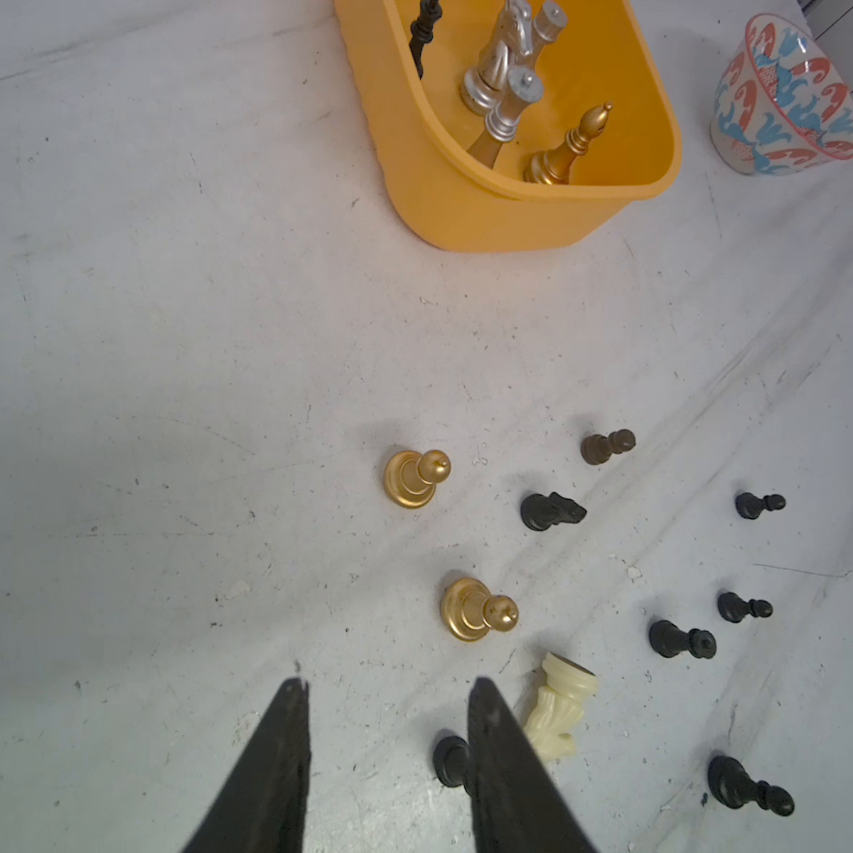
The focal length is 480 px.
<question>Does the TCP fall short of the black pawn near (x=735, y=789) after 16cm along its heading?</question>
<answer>No</answer>
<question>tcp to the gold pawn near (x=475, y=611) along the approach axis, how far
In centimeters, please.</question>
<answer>8.7cm</answer>
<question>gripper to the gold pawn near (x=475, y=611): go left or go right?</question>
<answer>Right</answer>
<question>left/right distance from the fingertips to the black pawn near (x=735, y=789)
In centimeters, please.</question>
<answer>17.4cm to the right</answer>
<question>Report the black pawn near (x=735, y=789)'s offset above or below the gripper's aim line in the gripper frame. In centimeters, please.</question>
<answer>16.4cm down</answer>
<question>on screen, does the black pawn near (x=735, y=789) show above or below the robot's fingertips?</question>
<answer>Below</answer>
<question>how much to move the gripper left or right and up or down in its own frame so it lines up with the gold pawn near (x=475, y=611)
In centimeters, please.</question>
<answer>4.1cm to the right, 6.9cm down</answer>
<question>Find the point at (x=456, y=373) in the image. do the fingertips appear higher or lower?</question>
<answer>Lower</answer>
